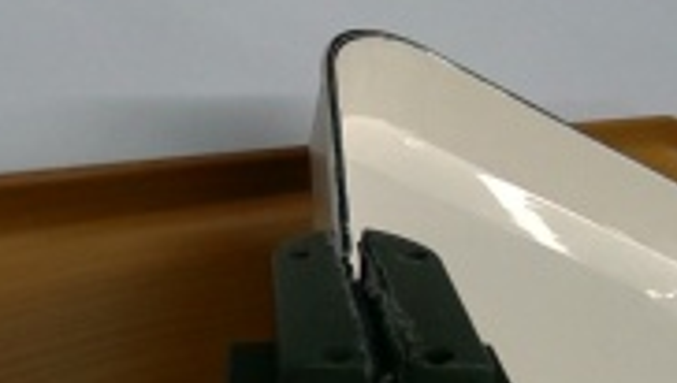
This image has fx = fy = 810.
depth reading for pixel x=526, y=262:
20.9 cm.
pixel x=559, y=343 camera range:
20.0 cm.
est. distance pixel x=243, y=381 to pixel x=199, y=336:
8.9 cm.
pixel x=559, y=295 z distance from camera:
21.0 cm.
